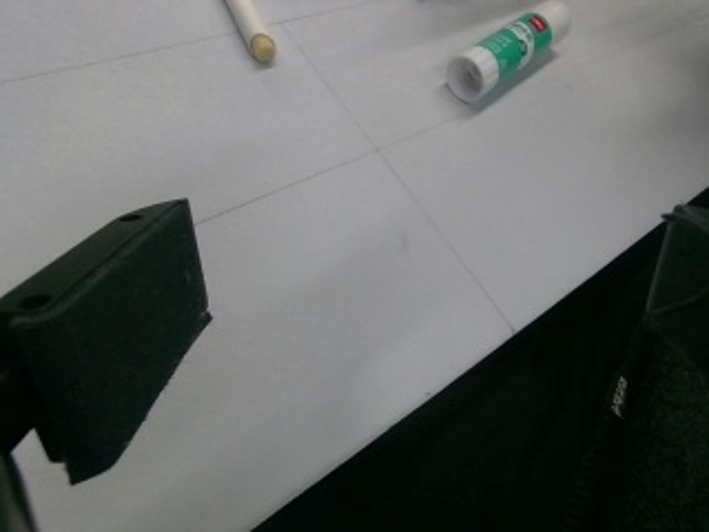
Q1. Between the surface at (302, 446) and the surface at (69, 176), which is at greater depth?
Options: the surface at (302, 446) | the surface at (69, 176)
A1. the surface at (69, 176)

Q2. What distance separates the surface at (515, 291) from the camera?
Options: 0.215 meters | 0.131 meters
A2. 0.215 meters

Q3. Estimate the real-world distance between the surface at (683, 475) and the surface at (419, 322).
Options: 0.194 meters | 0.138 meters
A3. 0.138 meters

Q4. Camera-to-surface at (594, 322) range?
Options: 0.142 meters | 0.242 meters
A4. 0.242 meters

